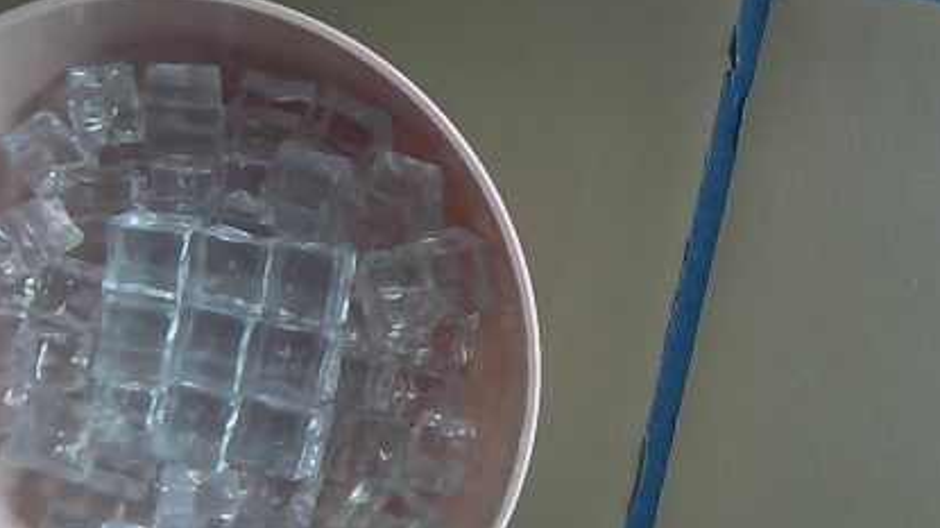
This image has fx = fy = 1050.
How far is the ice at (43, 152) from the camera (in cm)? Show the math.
Actual span ~ 2.2 cm
Opposite edges: (23, 126), (68, 185)
Span in the image = sqrt((68 - 23)**2 + (185 - 126)**2) = 74 px
Distance from the camera = focal length * actual span / span in the image = 1050 * 2.2 / 74 = 31.2 cm
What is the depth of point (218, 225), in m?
0.32
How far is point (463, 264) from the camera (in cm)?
32.1
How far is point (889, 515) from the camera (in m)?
0.38
